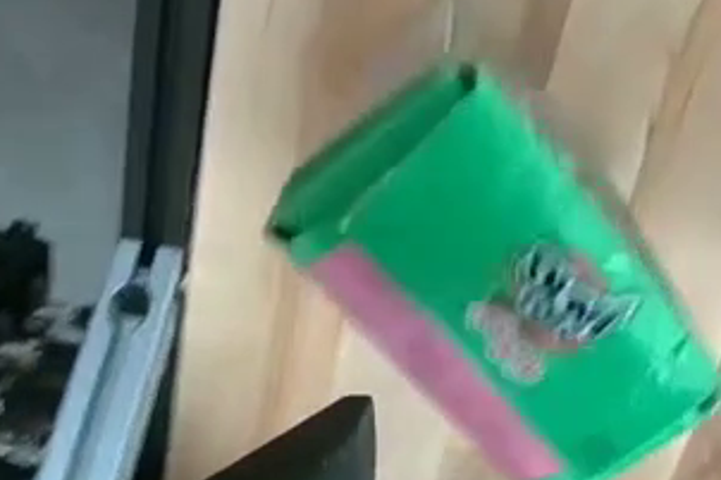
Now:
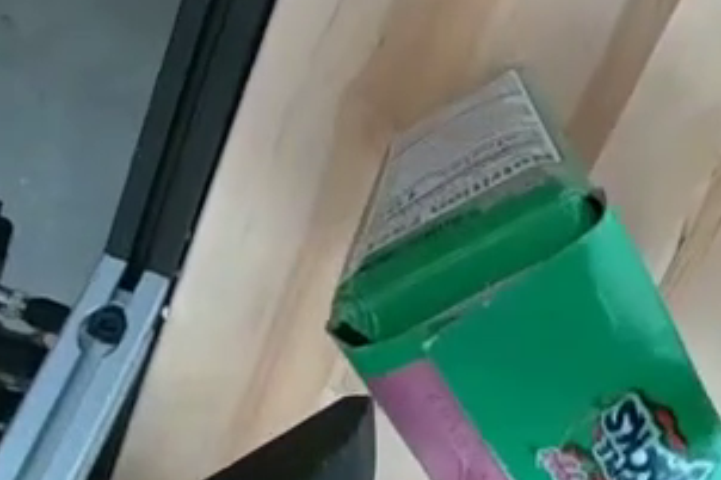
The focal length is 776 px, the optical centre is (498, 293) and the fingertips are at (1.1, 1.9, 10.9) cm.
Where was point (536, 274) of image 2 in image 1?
[426, 149]
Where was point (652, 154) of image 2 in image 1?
[607, 48]
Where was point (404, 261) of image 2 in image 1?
[320, 163]
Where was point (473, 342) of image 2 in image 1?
[385, 217]
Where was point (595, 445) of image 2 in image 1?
[519, 294]
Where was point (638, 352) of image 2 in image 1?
[537, 199]
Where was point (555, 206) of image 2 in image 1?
[435, 89]
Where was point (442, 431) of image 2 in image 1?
[381, 304]
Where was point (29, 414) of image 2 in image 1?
[79, 393]
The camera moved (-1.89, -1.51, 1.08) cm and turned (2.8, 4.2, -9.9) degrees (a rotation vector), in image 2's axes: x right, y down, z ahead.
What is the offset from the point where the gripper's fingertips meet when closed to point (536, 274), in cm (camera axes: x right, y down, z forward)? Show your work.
Match in image 1: (426, 149)
Lens distortion: small
With the camera's turn undone = (426, 149) rotated by (-2.8, -4.2, 9.9) degrees = (392, 172)
Parallax in x = 392 - 536 = -144 px
Pixels from centre = 392 - 498 = -106 px
Depth = (focal length * move right - pixels from centre * move ahead) / parallax = (776 * (-1.89) - (-106) * 1.08) / (-144) = (-1466.64 - (-114.48)) / (-144) = -1352.16 / (-144) = 9.4 cm
Right of the camera = (x - centre x) * depth / focal length = (536 - 498) * 9.4 / 776 = 0.5 cm
Down from the camera = (y - centre y) * depth / focal length = (274 - 293) * 9.4 / 776 = -0.2 cm
From the fingertips = (right, down, depth) - fingertips = (0.5, -0.2, 9.4) - (1.1, 1.9, 10.9) = (-0.6, -2.1, -1.5) cm
If I closed now, would that point be between the fingertips? no
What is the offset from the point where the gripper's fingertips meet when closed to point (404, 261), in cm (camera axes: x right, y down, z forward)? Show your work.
Match in image 1: (320, 163)
Lens distortion: small
With the camera's turn undone = (320, 163) rotated by (-2.8, -4.2, 9.9) degrees = (283, 166)
Parallax in x = 283 - 404 = -121 px
Pixels from centre = 283 - 498 = -215 px
Depth = (focal length * move right - pixels from centre * move ahead) / parallax = (776 * (-1.89) - (-215) * 1.08) / (-121) = (-1466.64 - (-232.2)) / (-121) = -1234.44 / (-121) = 10.2 cm
Right of the camera = (x - centre x) * depth / focal length = (404 - 498) * 10.2 / 776 = -1.2 cm
Down from the camera = (y - centre y) * depth / focal length = (261 - 293) * 10.2 / 776 = -0.4 cm
From the fingertips = (right, down, depth) - fingertips = (-1.2, -0.4, 10.2) - (1.1, 1.9, 10.9) = (-2.3, -2.3, -0.7) cm
If I closed now, would that point be between the fingertips? no
